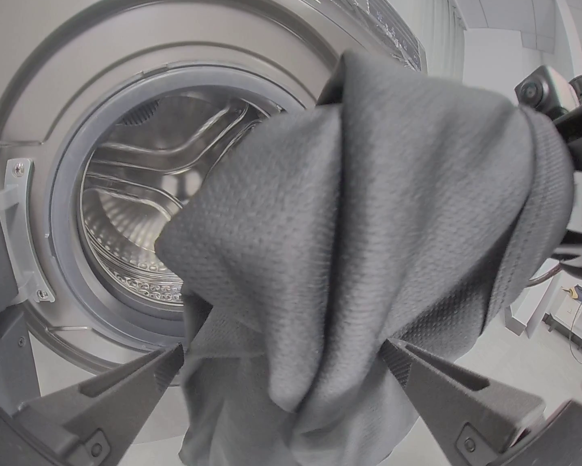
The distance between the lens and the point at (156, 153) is 14.2 in.
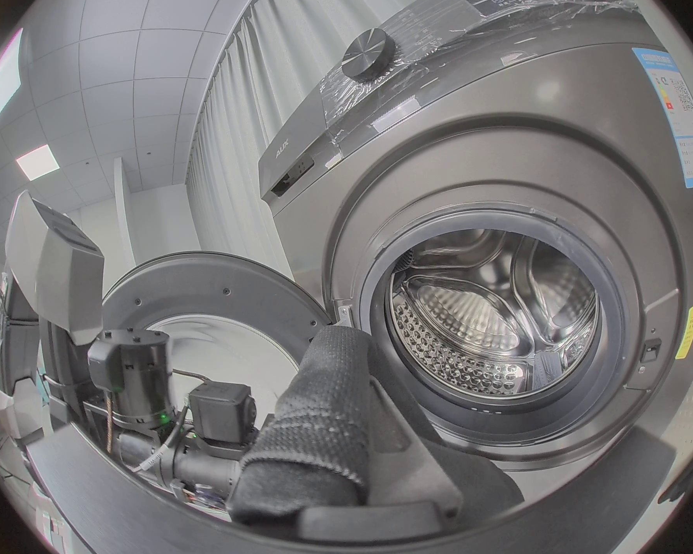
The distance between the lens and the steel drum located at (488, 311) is 16.7 in.
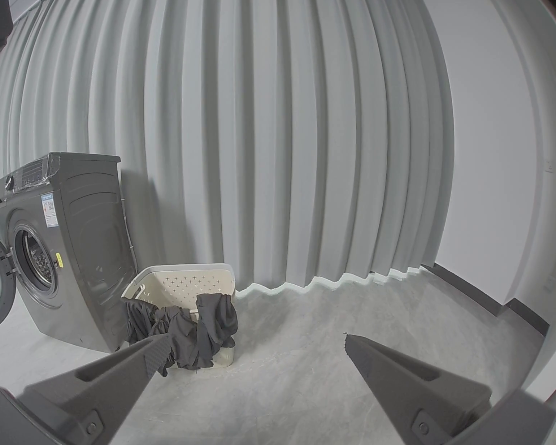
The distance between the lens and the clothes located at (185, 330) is 17.8 in.
